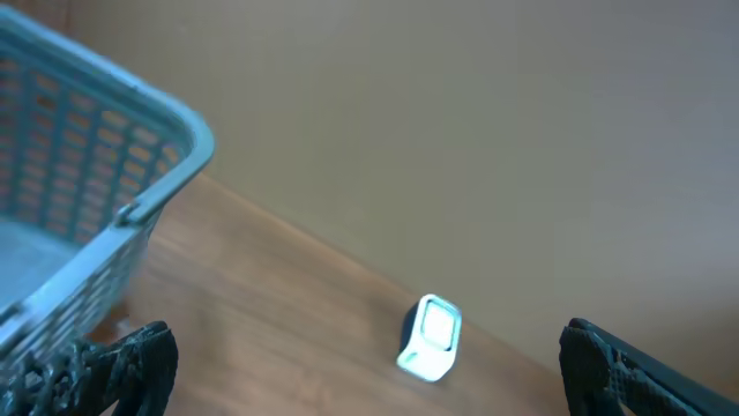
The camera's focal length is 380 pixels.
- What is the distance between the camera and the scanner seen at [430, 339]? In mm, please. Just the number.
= 653
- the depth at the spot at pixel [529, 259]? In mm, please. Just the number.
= 738
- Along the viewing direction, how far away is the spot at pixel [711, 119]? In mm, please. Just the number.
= 562
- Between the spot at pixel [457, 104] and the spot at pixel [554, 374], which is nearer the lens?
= spot at pixel [457, 104]
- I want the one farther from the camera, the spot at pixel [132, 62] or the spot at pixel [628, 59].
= spot at pixel [132, 62]
